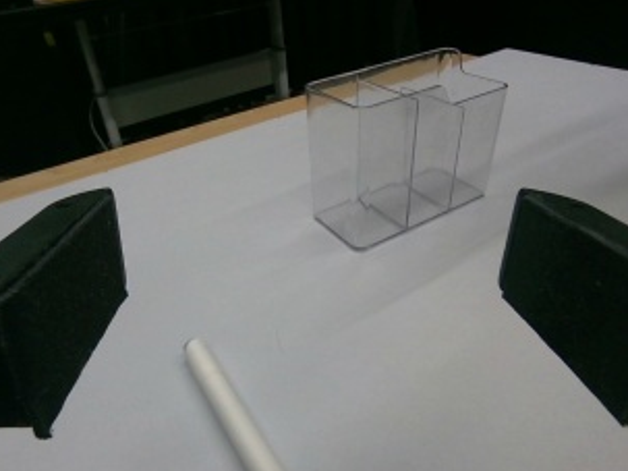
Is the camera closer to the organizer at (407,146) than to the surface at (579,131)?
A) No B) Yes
B
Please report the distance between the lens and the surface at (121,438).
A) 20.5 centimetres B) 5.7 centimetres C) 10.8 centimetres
A
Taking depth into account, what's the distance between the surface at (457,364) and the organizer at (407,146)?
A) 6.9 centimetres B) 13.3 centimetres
B
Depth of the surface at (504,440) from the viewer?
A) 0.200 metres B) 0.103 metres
A
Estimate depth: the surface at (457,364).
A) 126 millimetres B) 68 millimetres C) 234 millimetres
C
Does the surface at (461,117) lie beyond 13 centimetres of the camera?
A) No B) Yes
B
